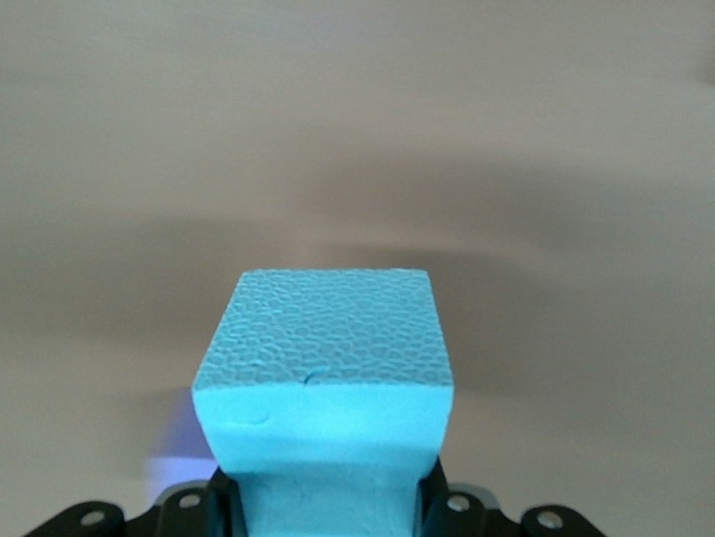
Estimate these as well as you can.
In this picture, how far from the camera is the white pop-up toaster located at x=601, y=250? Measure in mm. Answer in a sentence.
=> I don't see any white pop-up toaster in this image.
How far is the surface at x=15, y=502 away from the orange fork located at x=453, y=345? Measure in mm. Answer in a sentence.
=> I don't see any orange fork in this image.
